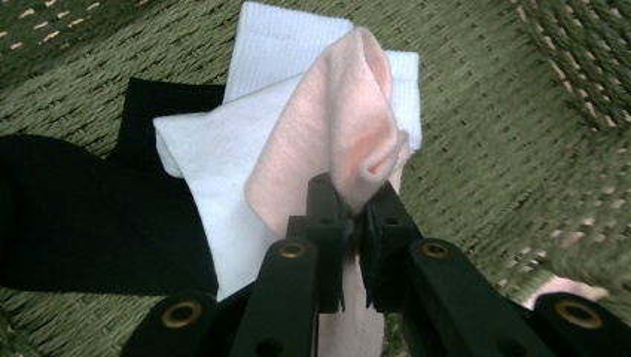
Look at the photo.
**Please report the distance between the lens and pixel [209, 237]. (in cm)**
16.3 cm

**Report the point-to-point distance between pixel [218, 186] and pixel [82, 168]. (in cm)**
6.6 cm

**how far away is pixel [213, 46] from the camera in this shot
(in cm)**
19.9 cm

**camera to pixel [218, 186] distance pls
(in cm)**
16.8 cm

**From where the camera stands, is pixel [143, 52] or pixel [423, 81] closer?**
pixel [143, 52]

